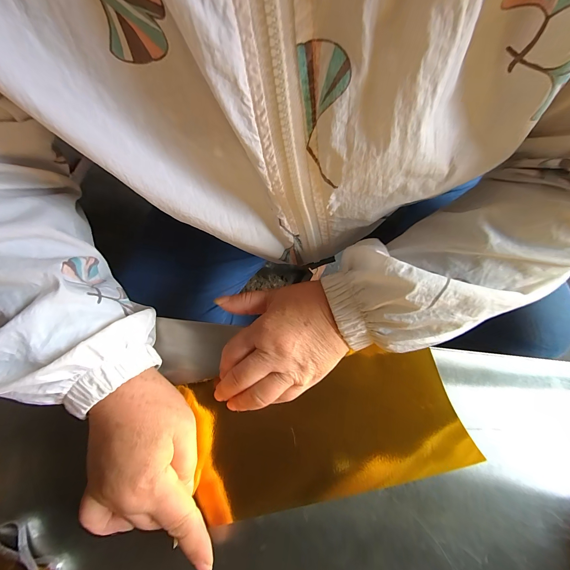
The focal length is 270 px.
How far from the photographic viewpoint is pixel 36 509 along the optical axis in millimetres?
217

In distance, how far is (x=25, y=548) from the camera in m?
0.202

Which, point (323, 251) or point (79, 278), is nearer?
point (79, 278)

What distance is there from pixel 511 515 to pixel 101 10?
403 mm

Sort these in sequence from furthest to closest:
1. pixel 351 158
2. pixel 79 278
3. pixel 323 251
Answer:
pixel 323 251 → pixel 79 278 → pixel 351 158

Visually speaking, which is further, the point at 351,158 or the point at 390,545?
the point at 390,545

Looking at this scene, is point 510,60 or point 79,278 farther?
point 79,278

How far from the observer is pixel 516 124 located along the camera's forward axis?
140 millimetres

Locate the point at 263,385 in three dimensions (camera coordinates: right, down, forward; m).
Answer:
(-0.016, 0.074, 0.202)

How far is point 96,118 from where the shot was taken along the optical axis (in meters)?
0.142

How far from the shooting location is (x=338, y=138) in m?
0.137

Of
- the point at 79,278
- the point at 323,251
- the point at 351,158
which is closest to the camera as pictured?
the point at 351,158

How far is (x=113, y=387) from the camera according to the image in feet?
0.605

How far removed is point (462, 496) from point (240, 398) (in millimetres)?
193

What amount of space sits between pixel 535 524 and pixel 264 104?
0.348 metres

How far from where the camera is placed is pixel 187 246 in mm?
338

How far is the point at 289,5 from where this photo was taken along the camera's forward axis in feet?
0.351

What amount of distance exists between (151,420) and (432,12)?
252 millimetres

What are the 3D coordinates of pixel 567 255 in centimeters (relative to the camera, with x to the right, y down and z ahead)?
(17.3, -1.8, 16.7)

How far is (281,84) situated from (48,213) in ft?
0.608

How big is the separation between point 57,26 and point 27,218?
0.392 ft

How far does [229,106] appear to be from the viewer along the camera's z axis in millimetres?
130

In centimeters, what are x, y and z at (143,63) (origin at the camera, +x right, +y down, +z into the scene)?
(-6.9, -10.8, 13.3)
